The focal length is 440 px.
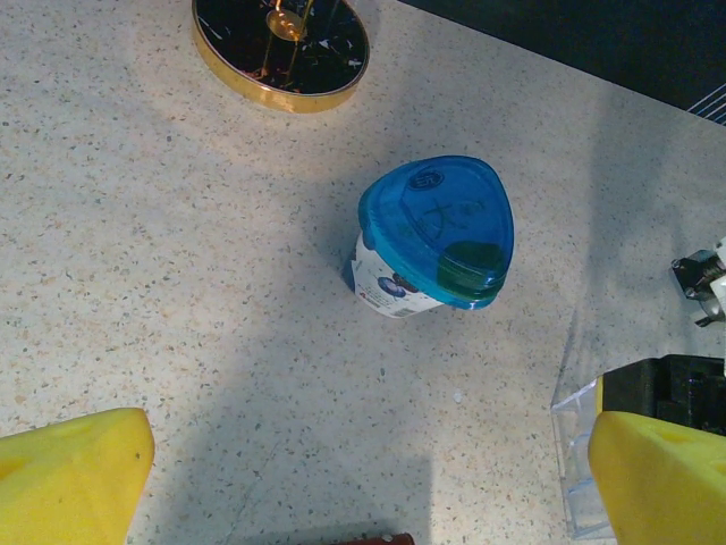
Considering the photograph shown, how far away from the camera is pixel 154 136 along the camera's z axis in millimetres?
324

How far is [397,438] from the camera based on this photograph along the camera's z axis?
12.14 inches

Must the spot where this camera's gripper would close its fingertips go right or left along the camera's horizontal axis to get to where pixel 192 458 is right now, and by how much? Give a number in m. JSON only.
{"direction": "left", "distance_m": 0.102}

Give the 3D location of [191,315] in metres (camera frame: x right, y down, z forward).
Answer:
(-0.113, 0.028, 0.289)

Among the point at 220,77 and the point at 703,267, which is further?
the point at 220,77

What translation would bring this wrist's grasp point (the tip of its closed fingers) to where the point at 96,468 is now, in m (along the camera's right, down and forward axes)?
(-0.048, 0.000, -0.017)

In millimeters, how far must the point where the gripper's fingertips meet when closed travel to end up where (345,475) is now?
218

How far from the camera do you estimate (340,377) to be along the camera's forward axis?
1.016ft

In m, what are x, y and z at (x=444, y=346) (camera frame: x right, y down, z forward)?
(0.064, 0.059, 0.348)

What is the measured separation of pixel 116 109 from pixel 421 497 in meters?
0.35

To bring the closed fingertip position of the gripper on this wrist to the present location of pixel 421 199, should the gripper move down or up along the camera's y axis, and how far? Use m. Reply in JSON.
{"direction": "up", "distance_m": 0.078}

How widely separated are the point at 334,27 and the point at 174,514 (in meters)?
0.40

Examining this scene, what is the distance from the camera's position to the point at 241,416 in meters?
0.28

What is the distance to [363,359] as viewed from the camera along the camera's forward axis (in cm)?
32.0

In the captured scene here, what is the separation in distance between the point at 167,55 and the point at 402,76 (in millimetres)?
217

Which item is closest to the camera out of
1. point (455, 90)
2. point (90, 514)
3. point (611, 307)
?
point (90, 514)

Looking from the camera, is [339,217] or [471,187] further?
[339,217]

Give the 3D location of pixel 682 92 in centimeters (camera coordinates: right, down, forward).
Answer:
(43.9, -24.6, 60.1)

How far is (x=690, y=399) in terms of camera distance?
220 millimetres

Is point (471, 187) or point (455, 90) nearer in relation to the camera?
point (471, 187)

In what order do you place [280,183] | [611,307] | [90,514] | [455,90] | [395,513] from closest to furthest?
[90,514]
[395,513]
[280,183]
[611,307]
[455,90]

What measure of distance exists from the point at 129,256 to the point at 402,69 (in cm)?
31.5

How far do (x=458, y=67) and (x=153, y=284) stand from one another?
385 mm

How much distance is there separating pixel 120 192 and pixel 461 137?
30.9 centimetres

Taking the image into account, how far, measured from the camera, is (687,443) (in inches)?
2.87

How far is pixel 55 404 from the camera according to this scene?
0.806 ft

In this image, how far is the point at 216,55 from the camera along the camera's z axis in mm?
347
